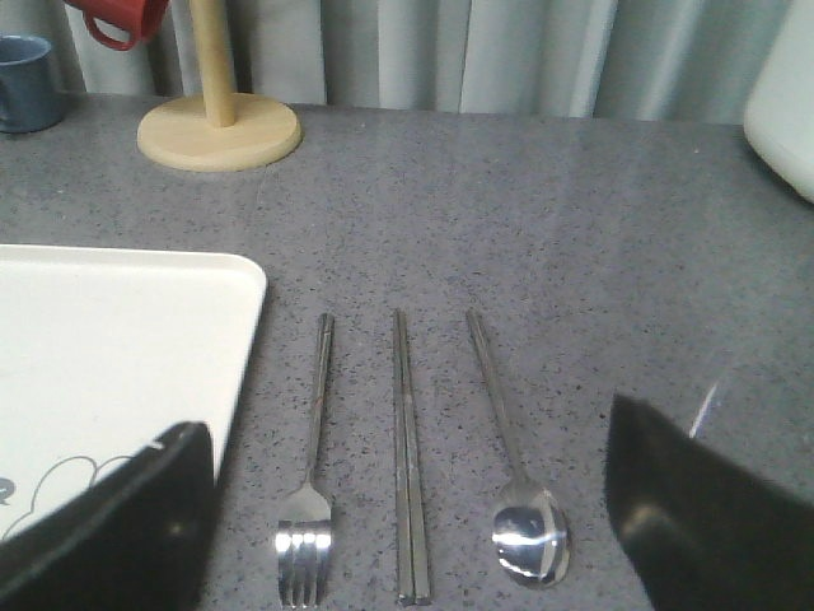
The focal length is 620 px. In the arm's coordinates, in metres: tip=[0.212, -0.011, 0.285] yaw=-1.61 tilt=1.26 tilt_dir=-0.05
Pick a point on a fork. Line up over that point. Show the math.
Fork: at (303, 527)
Going straight down, the gripper lands: below the image
Offset right in the image ≈ -0.048 m
Offset up in the image ≈ 0.088 m
Image right, in the arm's axes = (cos(yaw), sin(yaw)) = (cos(-1.61), sin(-1.61)) = (-0.039, -0.999)
Image up, in the arm's axes = (-sin(yaw), cos(yaw)) = (0.999, -0.039)
Move = offset right · image right + offset up · image up = -0.048 · (-0.039, -0.999) + 0.088 · (0.999, -0.039) = (0.090, 0.045) m
New position = tip + move = (0.212, -0.011) + (0.090, 0.045) = (0.302, 0.034) m
Distance to move = √(0.090² + 0.045²) = 0.101 m
Lined up before moving (within 0.02 m)? 0.101 ≥ 0.02, so no
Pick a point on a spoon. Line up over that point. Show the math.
Spoon: at (529, 531)
Going straight down, the gripper lands: below the image
Offset right in the image ≈ 0.057 m
Offset up in the image ≈ 0.093 m
Image right, in the arm's axes = (cos(yaw), sin(yaw)) = (cos(-1.61), sin(-1.61)) = (-0.039, -0.999)
Image up, in the arm's axes = (-sin(yaw), cos(yaw)) = (0.999, -0.039)
Move = offset right · image right + offset up · image up = 0.057 · (-0.039, -0.999) + 0.093 · (0.999, -0.039) = (0.091, -0.061) m
New position = tip + move = (0.212, -0.011) + (0.091, -0.061) = (0.303, -0.072) m
Distance to move = √(0.091² + (-0.061)²) = 0.110 m
Lined up before moving (within 0.02 m)? 0.110 ≥ 0.02, so no
